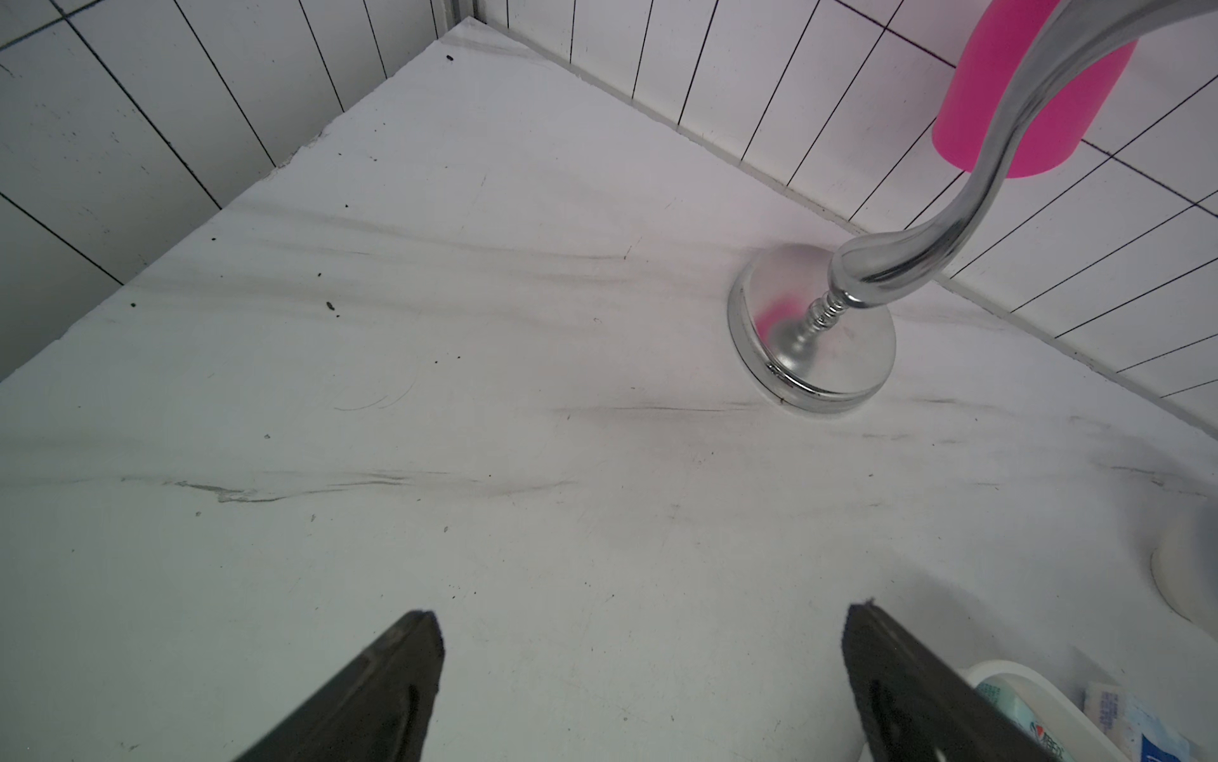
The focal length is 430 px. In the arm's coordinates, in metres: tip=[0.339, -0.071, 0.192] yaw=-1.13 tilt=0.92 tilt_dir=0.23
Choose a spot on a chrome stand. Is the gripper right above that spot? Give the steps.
Chrome stand: pixel (809, 321)
Where the gripper would land: (552, 602)
Error right in the image ≈ 0.191 m
Error up in the image ≈ 0.189 m
Image right, in the arm's axes = (cos(yaw), sin(yaw)) = (cos(-1.13), sin(-1.13)) = (0.427, -0.904)
Image up, in the arm's axes = (-sin(yaw), cos(yaw)) = (0.904, 0.427)
Move = error right × image right + error up × image up = 0.191 × (0.427, -0.904) + 0.189 × (0.904, 0.427) = (0.252, -0.092) m
Target = tip + move = (0.339, -0.071) + (0.252, -0.092) = (0.591, -0.163) m
Length of the move = √(0.252² + (-0.092)²) = 0.268 m
Lined up (within 0.02 m)? 0.268 ≥ 0.02, so no
